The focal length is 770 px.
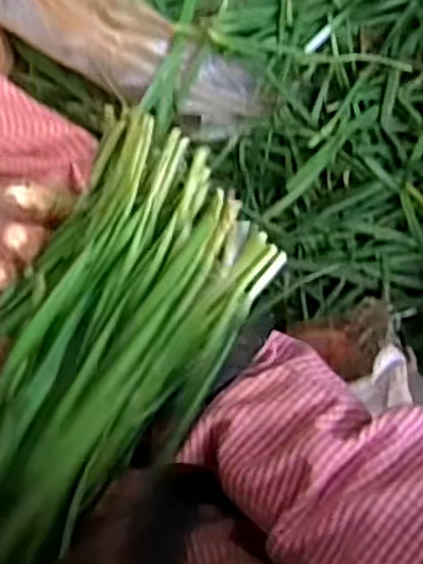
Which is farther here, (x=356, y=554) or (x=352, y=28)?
(x=352, y=28)

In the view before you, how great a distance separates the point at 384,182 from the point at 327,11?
17.2cm

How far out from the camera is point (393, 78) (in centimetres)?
70.1

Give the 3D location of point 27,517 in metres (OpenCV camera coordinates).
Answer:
(-0.094, 0.118, 0.406)

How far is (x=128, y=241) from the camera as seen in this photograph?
1.230 ft

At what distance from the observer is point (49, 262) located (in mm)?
391

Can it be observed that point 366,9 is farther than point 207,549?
Yes

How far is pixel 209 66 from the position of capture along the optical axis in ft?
2.316

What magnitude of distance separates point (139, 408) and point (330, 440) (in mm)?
96

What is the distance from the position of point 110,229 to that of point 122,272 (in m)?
0.022

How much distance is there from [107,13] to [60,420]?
1.373 feet

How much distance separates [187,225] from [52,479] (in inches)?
5.80

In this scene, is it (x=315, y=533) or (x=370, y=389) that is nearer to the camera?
(x=315, y=533)

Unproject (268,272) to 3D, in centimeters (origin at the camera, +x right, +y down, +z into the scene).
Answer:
(2.9, -0.6, 39.6)

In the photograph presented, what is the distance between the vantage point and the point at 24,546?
0.409 metres

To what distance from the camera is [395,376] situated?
0.501 meters

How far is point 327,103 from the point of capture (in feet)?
2.329

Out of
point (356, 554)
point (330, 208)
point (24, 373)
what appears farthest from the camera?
point (330, 208)

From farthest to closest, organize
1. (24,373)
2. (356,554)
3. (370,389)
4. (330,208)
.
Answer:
(330,208) > (370,389) > (24,373) > (356,554)

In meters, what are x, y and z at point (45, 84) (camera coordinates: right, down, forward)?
(-0.172, -0.205, 0.770)

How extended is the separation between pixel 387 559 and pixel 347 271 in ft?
1.152

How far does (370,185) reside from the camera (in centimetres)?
68.5

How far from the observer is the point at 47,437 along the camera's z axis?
39.8 cm
